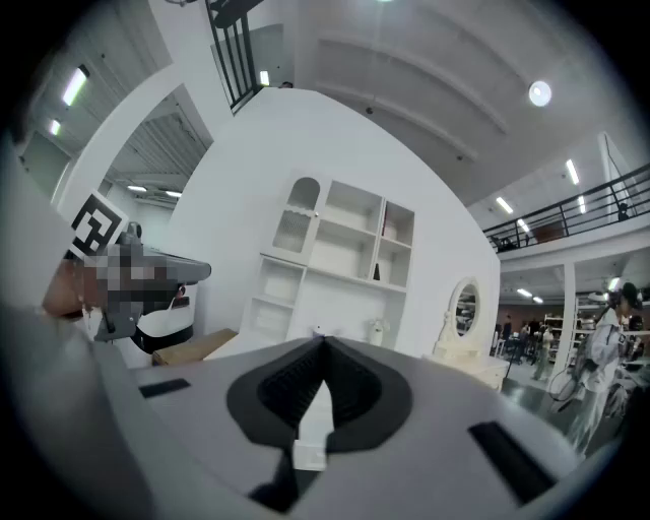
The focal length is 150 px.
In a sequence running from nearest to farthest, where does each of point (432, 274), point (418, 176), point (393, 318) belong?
point (393, 318) → point (432, 274) → point (418, 176)

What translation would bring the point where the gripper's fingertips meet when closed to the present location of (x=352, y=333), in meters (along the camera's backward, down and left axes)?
(-1.005, 0.507, -0.205)

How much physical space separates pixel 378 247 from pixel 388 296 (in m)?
0.452

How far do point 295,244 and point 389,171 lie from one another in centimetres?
126.3

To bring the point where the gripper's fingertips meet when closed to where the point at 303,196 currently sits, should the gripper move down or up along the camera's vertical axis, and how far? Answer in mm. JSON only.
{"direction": "up", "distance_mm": 473}

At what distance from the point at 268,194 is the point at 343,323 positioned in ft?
3.953

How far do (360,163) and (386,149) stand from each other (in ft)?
1.478

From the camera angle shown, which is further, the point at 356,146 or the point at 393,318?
the point at 356,146

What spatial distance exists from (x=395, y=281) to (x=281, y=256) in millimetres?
841

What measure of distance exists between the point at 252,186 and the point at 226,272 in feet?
2.473

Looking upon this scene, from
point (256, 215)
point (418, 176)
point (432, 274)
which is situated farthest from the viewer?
point (418, 176)

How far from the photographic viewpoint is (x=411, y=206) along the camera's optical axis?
1.339 meters

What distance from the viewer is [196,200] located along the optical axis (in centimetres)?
108.8

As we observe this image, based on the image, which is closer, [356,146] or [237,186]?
[237,186]

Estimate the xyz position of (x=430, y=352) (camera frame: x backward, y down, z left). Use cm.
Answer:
(-117.4, 87.9, -98.6)

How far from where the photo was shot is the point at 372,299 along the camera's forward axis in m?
1.169

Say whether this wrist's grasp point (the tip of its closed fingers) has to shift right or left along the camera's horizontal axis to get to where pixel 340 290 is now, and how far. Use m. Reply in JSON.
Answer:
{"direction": "right", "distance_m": 0.109}

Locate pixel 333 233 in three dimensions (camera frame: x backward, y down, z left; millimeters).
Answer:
(-1129, -213, -47)

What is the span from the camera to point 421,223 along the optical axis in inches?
52.24

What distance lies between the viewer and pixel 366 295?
3.830ft

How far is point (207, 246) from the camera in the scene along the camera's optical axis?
1055 mm

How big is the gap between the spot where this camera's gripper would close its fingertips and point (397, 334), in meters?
1.029

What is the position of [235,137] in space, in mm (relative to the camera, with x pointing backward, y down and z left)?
(-1211, -1317, 979)

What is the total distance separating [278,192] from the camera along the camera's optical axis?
3.881ft

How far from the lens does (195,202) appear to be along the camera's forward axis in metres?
1.085

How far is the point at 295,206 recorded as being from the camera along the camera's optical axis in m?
0.917
